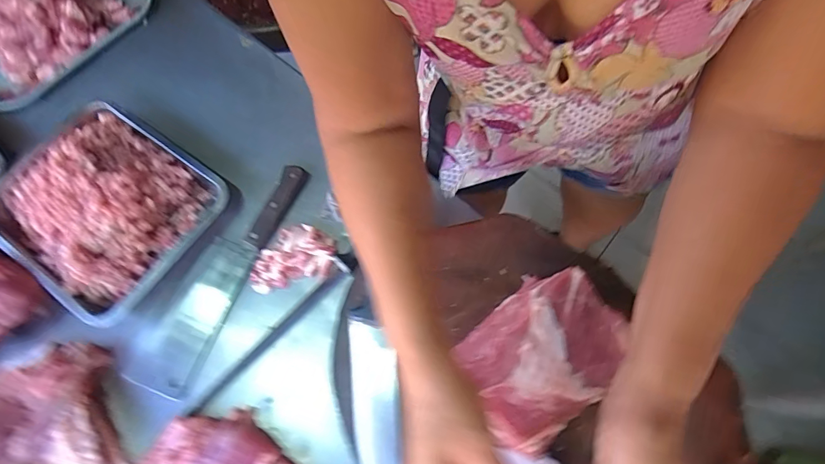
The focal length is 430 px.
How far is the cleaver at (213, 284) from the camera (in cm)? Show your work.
Edge pixels: (289, 164), (158, 394)
Actual size ~ 38.1 cm
Size in pixels = sqrt((289 - 158)**2 + (394 - 164)**2) = 265 px
Depth = focal length * actual size / size in pixels = 430 * 38.1 / 265 = 61.8 cm
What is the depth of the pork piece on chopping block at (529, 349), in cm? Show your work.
Edge pixels: (490, 431), (619, 313)
Actual size ~ 18.3 cm
Size in pixels = sqrt((619 - 490)**2 + (431 - 313)**2) = 175 px
Depth = focal length * actual size / size in pixels = 430 * 18.3 / 175 = 45.0 cm
